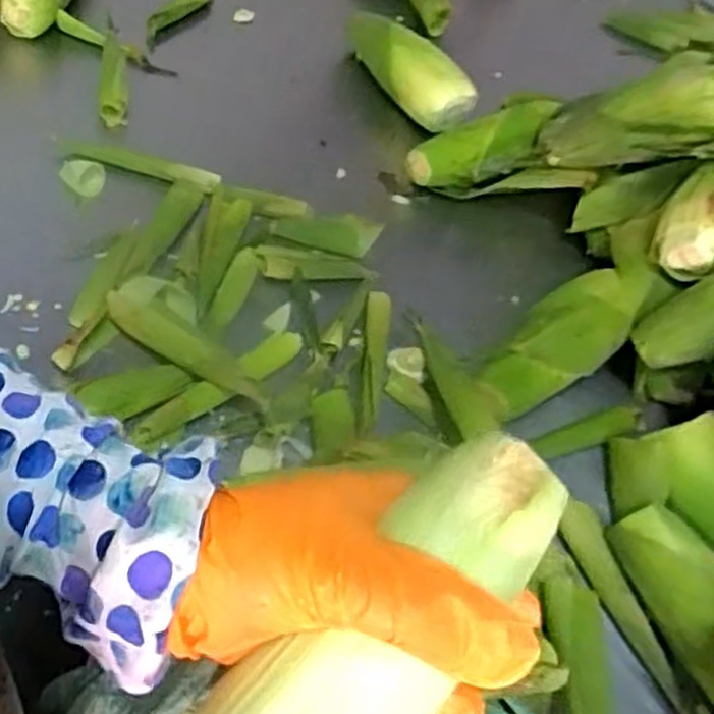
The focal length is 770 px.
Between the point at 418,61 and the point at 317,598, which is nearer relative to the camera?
the point at 317,598

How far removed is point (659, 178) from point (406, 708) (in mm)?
655

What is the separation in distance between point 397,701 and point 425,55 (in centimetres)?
78.1

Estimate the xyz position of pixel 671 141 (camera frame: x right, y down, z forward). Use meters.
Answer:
(0.280, -0.207, 0.796)

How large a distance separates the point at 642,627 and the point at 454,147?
18.79 inches

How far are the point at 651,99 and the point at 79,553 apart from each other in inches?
28.30

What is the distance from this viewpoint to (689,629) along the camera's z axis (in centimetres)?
59.7

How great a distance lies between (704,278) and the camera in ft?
2.362

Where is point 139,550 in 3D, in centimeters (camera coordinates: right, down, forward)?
(-8.3, 7.1, 28.0)

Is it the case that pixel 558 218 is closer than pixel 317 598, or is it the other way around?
pixel 317 598

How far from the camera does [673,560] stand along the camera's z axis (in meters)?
0.616

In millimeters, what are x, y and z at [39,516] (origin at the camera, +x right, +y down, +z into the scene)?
(-126, 63, 289)

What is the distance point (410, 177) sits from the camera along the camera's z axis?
0.862 m

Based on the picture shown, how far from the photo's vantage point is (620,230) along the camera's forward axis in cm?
81.8

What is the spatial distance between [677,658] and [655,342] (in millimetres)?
268

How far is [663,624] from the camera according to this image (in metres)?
0.607

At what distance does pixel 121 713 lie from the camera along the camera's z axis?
0.470 m

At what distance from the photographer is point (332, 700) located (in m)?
0.294

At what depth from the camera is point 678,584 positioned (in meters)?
0.609

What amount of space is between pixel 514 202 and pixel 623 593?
15.83 inches
